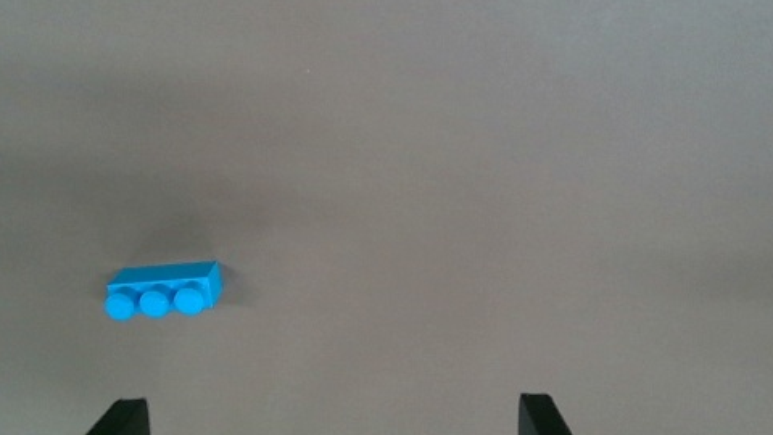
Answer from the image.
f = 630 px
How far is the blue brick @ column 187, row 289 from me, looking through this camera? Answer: ~0.569 meters
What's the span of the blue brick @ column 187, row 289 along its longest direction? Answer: ~0.100 meters
